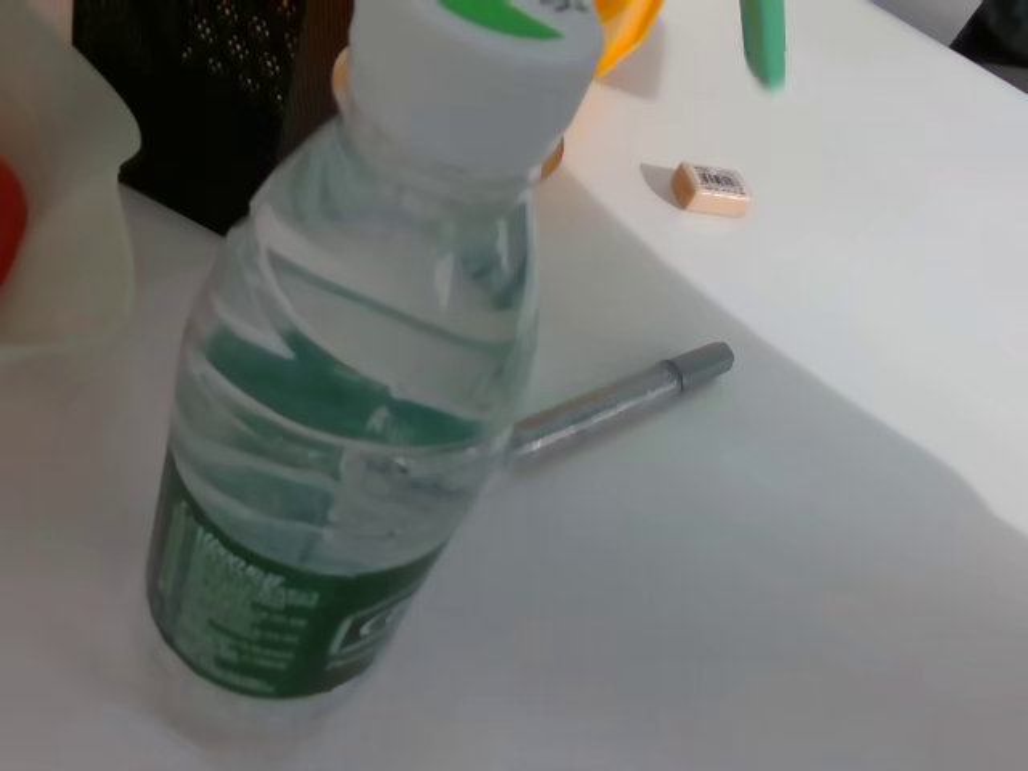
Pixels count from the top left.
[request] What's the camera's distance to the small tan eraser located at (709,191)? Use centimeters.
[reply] 43.5 centimeters.
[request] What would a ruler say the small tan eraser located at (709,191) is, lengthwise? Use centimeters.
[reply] 3.5 centimeters.
